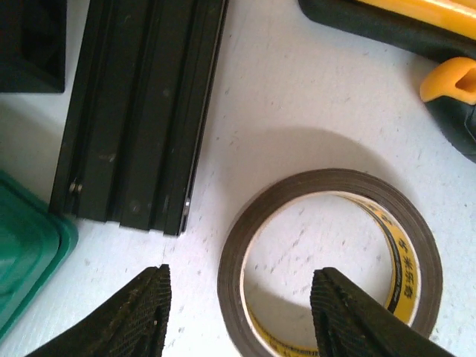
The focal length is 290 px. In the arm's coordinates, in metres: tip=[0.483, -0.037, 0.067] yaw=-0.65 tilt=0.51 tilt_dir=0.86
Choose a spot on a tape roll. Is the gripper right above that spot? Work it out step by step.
Tape roll: at (413, 299)
Going straight down, the gripper lands at: (242, 261)
Offset right in the image ≈ 0.078 m
Offset up in the image ≈ -0.018 m
Image right, in the arm's axes = (cos(yaw), sin(yaw)) = (cos(-0.65), sin(-0.65)) = (0.796, -0.605)
Image up, in the arm's axes = (-sin(yaw), cos(yaw)) = (0.605, 0.796)
Move = offset right × image right + offset up × image up = 0.078 × (0.796, -0.605) + (-0.018) × (0.605, 0.796) = (0.051, -0.062) m
New position = tip + move = (0.483, -0.037) + (0.051, -0.062) = (0.534, -0.099) m
Length of the move = √(0.051² + (-0.062)²) = 0.080 m
Lined up (within 0.02 m)? 0.080 ≥ 0.02, so no
